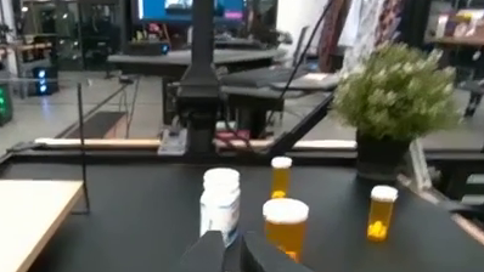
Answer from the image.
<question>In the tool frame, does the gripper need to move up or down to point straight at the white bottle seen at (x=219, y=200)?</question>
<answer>Down.</answer>
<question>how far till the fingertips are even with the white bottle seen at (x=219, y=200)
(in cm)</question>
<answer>Approx. 31.4 centimetres.</answer>
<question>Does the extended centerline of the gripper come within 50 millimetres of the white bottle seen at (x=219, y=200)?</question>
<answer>nope</answer>
